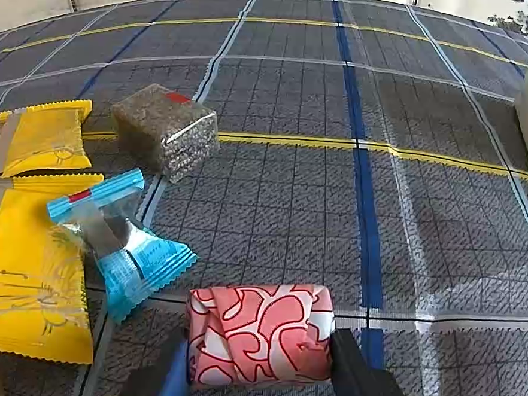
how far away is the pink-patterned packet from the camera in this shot 0.106 m or so.
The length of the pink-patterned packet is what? around 0.043 m
